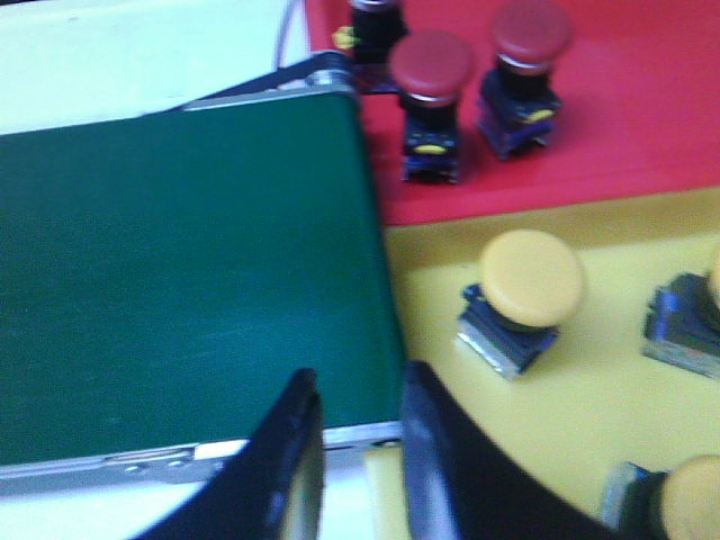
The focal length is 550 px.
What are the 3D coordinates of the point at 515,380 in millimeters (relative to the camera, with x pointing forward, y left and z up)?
(262, -75, -58)

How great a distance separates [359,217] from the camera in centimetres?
22.8

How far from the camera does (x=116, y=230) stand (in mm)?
230

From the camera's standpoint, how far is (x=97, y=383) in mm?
202

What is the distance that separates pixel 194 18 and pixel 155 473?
0.306 meters

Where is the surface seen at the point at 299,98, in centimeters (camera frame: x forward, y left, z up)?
(25.5, 2.6, 7.3)

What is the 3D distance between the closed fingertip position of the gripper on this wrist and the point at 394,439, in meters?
0.084

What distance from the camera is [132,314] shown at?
21.3 centimetres

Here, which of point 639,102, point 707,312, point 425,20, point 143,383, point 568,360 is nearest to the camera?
point 143,383

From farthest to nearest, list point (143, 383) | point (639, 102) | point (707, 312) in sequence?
point (639, 102) → point (707, 312) → point (143, 383)

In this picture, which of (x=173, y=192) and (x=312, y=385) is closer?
(x=312, y=385)

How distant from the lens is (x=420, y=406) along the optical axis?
96 millimetres

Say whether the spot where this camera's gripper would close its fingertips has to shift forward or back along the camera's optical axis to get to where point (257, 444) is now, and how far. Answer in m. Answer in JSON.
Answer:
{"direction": "back", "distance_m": 0.034}

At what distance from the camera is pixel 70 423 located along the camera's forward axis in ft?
0.645

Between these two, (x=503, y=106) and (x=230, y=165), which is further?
(x=503, y=106)

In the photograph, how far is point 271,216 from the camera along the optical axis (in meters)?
0.229

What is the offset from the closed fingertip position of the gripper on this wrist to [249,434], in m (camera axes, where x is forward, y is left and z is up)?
(0.076, 0.040, -0.029)

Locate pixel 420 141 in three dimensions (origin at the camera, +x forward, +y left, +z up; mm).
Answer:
(275, -32, 57)

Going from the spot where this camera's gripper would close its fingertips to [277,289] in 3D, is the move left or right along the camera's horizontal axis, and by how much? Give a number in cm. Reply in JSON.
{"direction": "left", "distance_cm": 3.4}

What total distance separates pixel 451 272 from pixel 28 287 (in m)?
0.191

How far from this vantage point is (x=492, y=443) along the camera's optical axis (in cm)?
8.2

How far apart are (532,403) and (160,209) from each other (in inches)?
7.36

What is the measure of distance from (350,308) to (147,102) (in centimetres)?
22.7

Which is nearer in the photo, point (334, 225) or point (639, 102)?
point (334, 225)

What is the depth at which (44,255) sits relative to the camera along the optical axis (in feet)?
0.740

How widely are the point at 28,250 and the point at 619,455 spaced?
0.265 meters

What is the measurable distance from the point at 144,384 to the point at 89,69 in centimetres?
25.8
